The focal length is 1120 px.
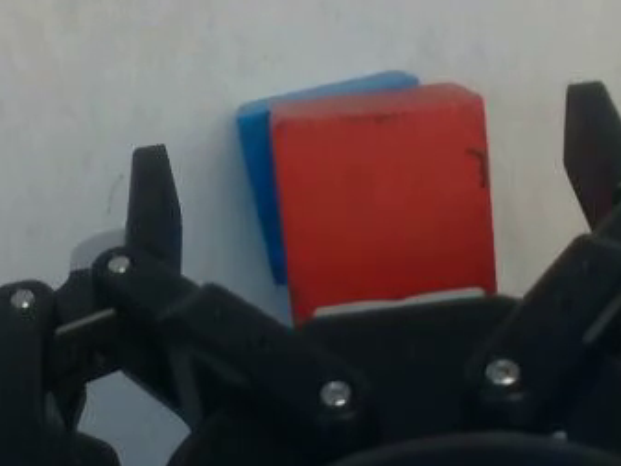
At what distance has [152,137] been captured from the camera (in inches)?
13.50

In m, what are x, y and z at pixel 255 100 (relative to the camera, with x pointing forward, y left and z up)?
(0.341, 0.017, 0.040)

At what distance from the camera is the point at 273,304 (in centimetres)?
35.5

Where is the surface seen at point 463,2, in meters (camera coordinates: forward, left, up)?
(0.338, -0.044, 0.067)

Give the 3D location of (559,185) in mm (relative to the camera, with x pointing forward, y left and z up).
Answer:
(351, -76, 14)

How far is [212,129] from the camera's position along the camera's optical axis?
0.343 meters

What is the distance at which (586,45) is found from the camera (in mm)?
342

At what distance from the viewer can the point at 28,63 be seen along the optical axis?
33.7cm

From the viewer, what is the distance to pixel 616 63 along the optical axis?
34.4 centimetres

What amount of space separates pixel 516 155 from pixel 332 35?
0.220 feet

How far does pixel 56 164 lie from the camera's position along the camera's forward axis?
34.3cm

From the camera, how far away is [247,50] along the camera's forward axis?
33.8 centimetres

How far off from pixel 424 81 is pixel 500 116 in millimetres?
25

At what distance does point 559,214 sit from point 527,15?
6.1cm

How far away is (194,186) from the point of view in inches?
13.63
